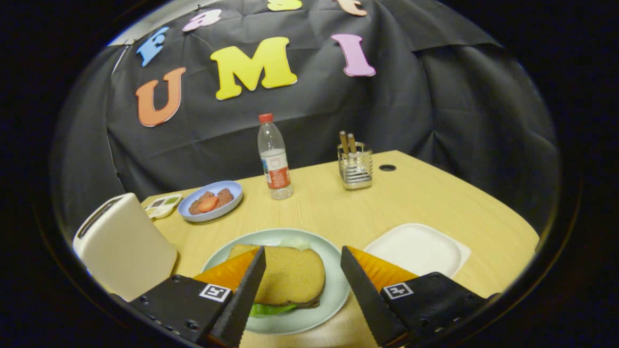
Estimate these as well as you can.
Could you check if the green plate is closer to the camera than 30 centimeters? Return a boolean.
True
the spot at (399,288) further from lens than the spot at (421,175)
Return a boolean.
False
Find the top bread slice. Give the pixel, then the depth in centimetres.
(292,275), 15 centimeters
